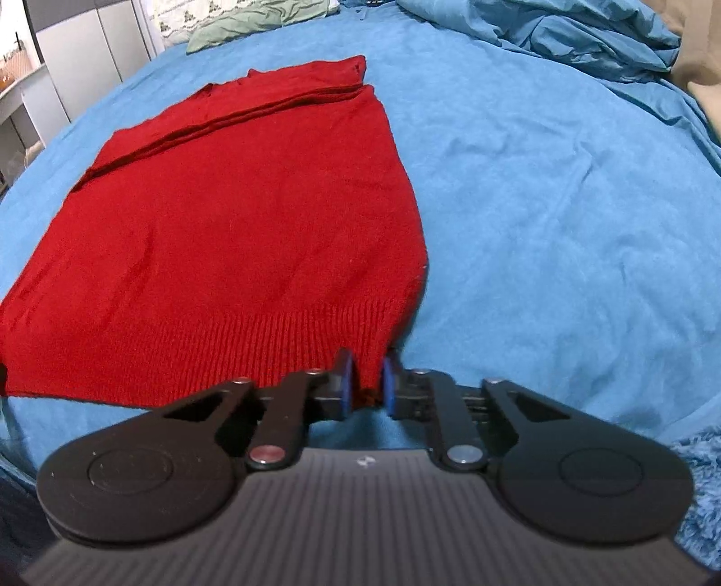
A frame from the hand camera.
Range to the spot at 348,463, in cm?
Roughly 6 cm from the viewpoint.
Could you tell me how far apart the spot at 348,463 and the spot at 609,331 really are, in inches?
6 in or so.
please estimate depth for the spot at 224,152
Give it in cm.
Looks like 30 cm.
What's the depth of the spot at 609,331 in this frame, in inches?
6 in.
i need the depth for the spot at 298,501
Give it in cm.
The spot at 298,501 sits about 5 cm away.
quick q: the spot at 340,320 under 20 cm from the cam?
yes
